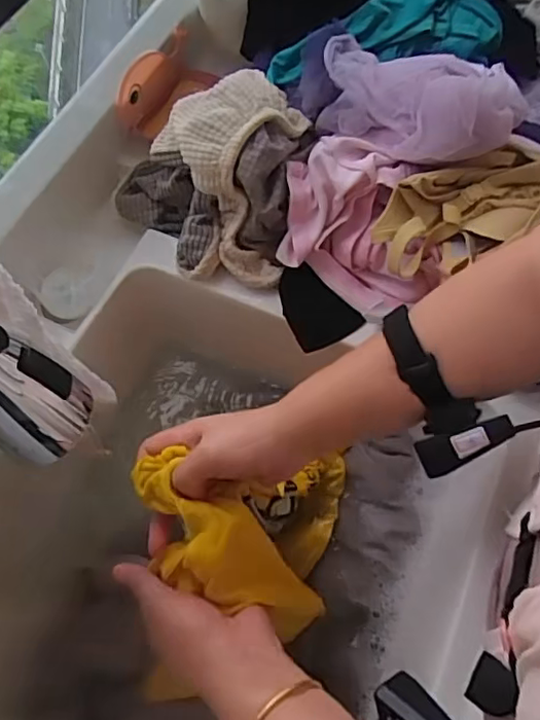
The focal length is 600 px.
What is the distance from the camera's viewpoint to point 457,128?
1.716ft

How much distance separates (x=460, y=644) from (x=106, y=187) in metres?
0.588

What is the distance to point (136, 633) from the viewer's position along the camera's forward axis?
2.010 ft

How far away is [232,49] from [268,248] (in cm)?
32.2

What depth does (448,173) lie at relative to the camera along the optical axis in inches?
21.94

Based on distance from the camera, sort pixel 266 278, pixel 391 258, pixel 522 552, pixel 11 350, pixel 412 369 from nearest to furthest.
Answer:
pixel 11 350 < pixel 522 552 < pixel 412 369 < pixel 391 258 < pixel 266 278

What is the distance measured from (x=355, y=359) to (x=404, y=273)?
0.113 m

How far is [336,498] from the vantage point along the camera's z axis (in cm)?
66.3

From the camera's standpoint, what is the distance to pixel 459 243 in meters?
0.551

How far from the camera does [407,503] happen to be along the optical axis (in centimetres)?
64.5

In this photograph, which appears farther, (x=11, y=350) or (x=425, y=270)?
(x=425, y=270)

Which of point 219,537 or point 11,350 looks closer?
point 11,350

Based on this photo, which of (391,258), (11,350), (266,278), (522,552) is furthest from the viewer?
(266,278)

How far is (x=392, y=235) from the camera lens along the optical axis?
531 mm

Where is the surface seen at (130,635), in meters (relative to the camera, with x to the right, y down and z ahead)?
(-0.139, 0.270, 0.610)

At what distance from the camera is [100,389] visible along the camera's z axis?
1.855ft

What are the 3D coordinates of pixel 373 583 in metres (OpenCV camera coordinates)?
(0.103, 0.220, 0.619)

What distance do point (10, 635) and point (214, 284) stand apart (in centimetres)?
38.2

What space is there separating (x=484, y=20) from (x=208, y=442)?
55.3cm

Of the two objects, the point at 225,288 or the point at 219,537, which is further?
the point at 225,288

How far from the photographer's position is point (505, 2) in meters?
0.703

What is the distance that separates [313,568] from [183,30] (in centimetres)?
64.2

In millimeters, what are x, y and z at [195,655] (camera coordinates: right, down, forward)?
(-55, 214, 454)
